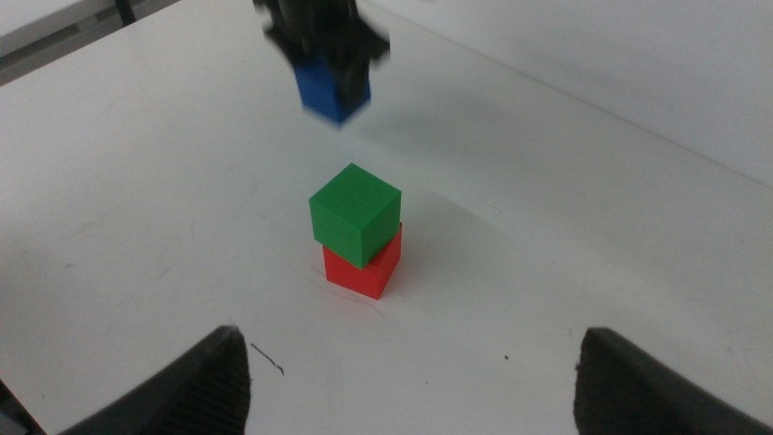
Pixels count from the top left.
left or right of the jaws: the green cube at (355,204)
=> left
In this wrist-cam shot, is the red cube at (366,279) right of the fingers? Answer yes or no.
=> no
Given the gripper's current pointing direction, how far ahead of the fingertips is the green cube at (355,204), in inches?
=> around 11.4 in
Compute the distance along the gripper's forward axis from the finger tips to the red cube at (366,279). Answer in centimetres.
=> around 31.2 cm
